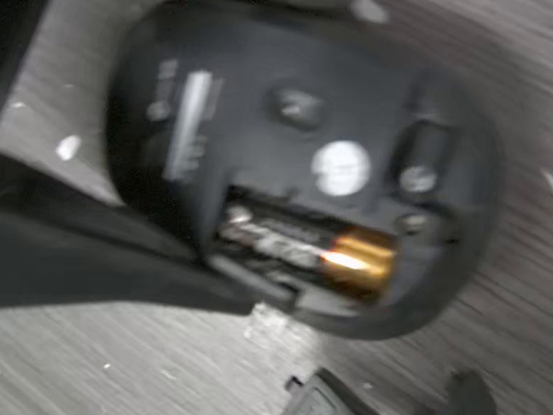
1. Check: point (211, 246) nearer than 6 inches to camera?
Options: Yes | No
Yes
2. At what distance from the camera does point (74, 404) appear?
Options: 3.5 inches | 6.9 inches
6.9 inches
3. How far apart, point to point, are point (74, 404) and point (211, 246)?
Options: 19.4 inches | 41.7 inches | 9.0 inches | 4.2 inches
4.2 inches
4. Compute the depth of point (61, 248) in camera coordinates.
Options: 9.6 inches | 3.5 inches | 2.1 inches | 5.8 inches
3.5 inches
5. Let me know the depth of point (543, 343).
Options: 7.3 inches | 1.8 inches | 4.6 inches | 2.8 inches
4.6 inches
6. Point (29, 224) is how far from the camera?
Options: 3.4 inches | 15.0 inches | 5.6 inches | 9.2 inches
3.4 inches
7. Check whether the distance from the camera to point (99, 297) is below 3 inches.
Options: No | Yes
No
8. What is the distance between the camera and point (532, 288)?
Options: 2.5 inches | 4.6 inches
4.6 inches
